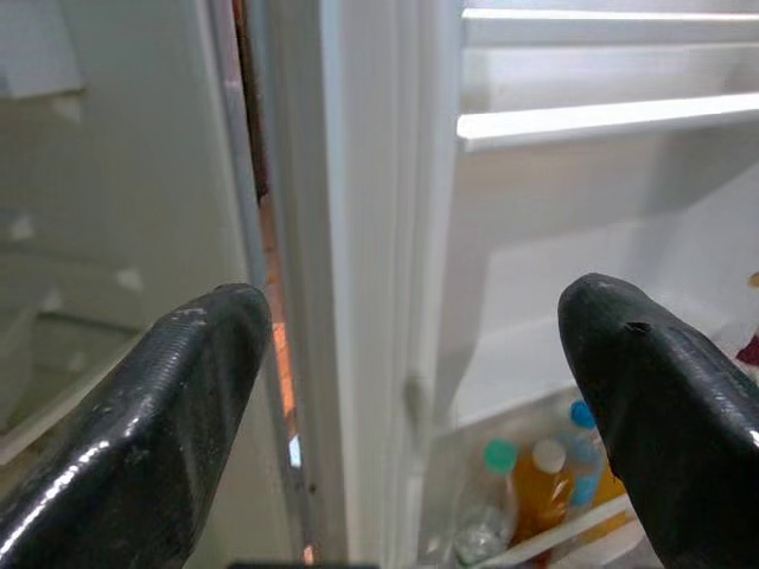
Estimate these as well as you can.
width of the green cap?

The green cap: about 2.9cm.

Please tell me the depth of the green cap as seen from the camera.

The depth is 43.9cm.

